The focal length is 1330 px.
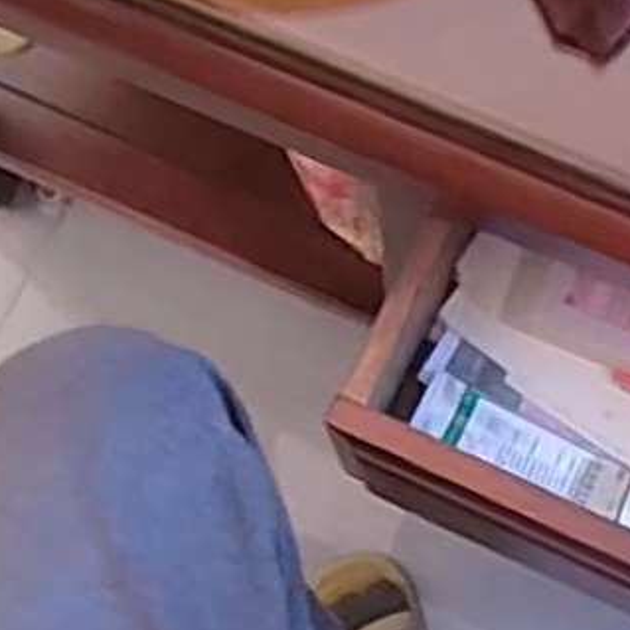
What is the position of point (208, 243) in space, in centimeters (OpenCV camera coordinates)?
(-8.3, -5.6, 105.6)

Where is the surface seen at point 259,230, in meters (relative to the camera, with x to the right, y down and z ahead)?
(-0.043, -0.067, 1.052)

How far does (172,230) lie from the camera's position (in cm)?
103.8

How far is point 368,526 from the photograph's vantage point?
1.194m

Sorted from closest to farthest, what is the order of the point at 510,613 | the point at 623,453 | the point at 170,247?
the point at 623,453, the point at 170,247, the point at 510,613

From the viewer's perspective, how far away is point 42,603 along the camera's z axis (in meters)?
0.459

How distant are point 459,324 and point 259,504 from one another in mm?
153

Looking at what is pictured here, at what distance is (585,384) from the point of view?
636 millimetres

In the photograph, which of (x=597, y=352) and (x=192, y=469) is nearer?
(x=192, y=469)

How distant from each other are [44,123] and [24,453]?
0.476 m

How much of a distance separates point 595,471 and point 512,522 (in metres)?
0.071

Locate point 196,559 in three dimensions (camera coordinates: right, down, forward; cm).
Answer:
(-4.4, 9.1, 50.5)

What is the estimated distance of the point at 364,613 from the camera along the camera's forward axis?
916 mm

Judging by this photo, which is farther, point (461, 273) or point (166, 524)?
point (461, 273)

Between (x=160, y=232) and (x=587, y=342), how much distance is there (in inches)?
18.91

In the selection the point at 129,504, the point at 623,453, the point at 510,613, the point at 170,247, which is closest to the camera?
the point at 129,504

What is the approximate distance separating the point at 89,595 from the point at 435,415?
21.7 cm

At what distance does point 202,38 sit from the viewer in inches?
19.82

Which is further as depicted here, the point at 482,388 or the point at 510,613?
the point at 510,613

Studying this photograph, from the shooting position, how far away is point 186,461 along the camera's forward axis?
51.8cm

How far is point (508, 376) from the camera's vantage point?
64.2cm

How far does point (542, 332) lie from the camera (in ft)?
2.092

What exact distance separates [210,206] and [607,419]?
18.62 inches
